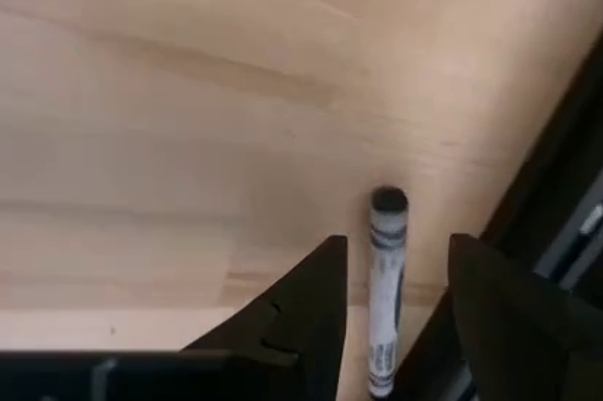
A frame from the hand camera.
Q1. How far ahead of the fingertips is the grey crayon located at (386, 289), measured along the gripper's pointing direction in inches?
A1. 0.3 inches.

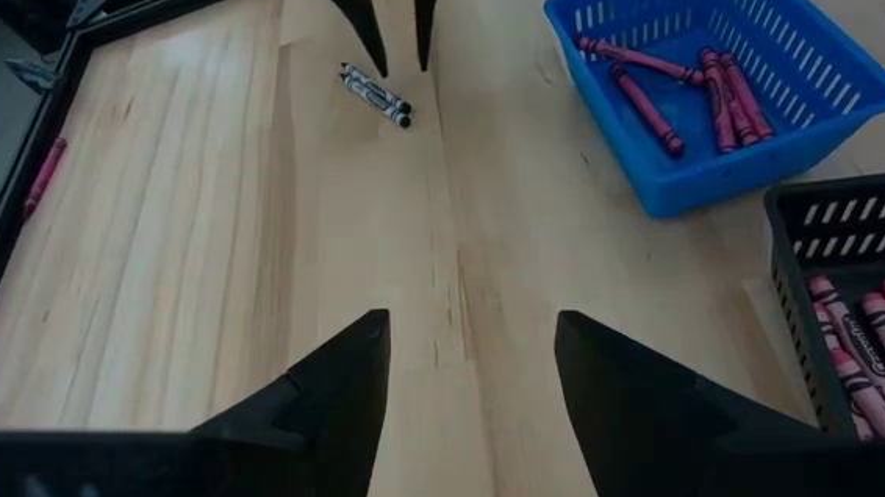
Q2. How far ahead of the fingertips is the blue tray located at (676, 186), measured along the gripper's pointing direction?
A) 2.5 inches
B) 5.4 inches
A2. B) 5.4 inches

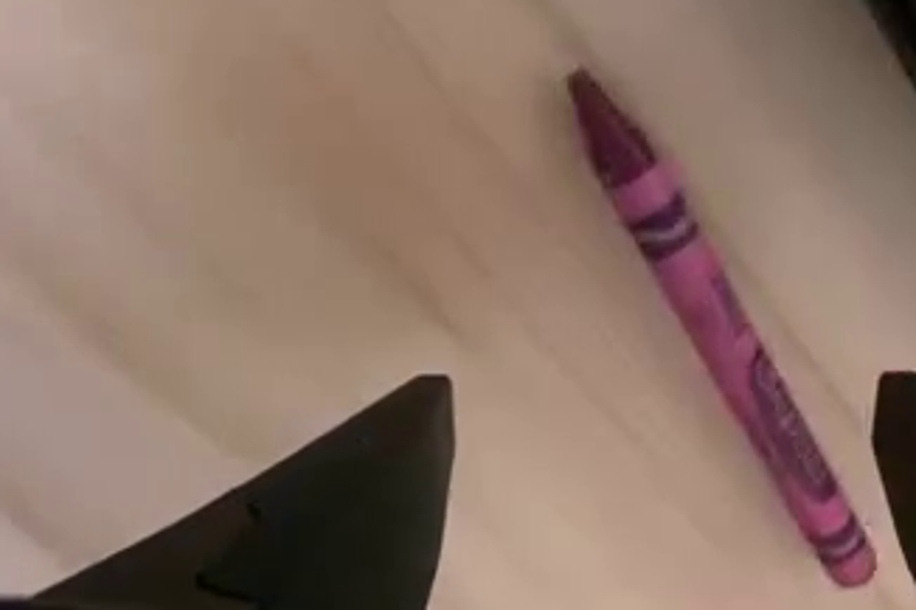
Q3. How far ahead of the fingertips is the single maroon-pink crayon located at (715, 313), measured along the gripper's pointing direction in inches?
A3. 0.3 inches.

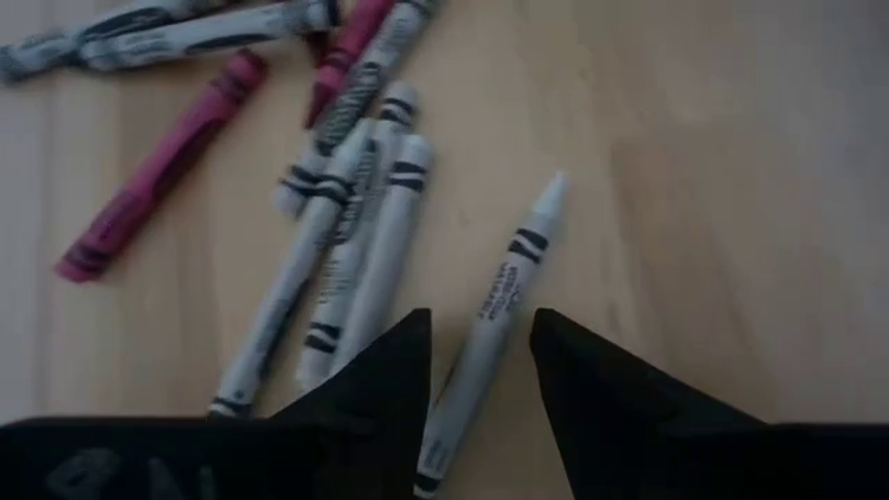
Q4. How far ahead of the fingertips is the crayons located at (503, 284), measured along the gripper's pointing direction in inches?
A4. 0.3 inches.

